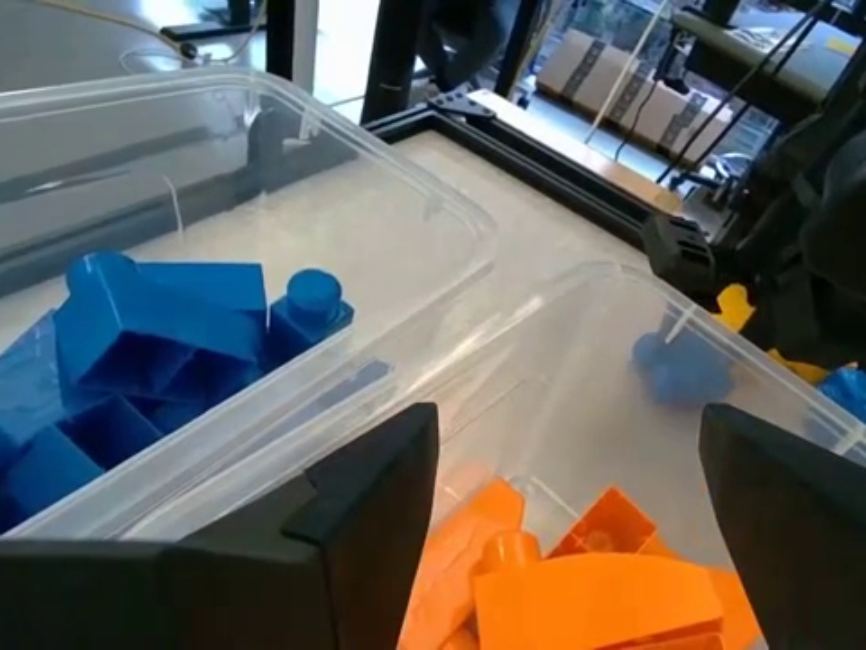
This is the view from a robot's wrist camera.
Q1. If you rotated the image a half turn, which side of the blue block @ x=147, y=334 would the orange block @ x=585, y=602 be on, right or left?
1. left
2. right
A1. 1.

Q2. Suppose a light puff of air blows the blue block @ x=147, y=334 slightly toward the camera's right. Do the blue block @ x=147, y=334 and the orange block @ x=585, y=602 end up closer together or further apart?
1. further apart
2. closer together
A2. 2.

